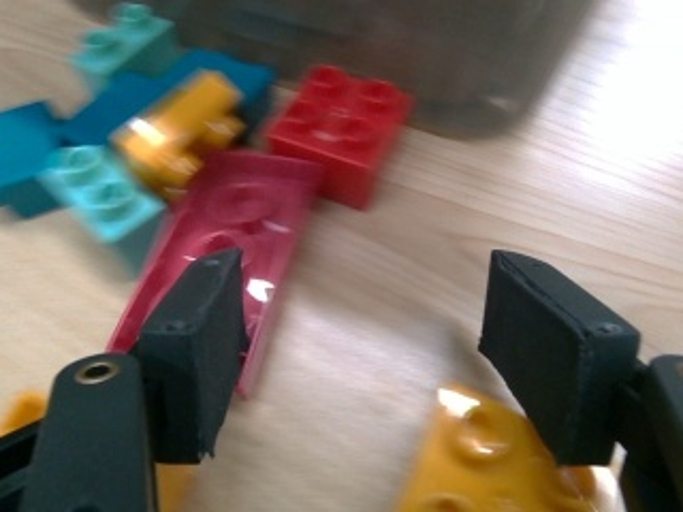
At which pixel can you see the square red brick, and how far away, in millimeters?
[340,129], 124 millimeters

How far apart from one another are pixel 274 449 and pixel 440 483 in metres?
0.036

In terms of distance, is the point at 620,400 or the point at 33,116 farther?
the point at 33,116

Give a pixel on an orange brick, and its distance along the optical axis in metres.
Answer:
(472, 453), 0.093 metres

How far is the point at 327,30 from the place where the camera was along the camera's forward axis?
0.135 m

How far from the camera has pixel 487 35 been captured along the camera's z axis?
11.7 centimetres

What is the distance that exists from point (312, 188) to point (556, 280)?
6.6 cm

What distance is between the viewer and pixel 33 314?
11.8 centimetres

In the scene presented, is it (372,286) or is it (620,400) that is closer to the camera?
(620,400)

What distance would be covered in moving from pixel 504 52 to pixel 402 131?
40 mm

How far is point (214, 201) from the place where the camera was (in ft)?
0.403

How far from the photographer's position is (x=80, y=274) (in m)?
0.124

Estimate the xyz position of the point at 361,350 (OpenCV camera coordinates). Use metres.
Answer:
(0.005, 0.023, 0.113)

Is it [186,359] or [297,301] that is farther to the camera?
[297,301]

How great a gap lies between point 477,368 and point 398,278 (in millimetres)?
30

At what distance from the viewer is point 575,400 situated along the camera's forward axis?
6.9 centimetres

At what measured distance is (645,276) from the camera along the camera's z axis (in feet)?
0.407

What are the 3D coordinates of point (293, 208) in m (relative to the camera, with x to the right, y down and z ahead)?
(-0.013, -0.013, 0.123)

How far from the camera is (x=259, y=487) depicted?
97 millimetres
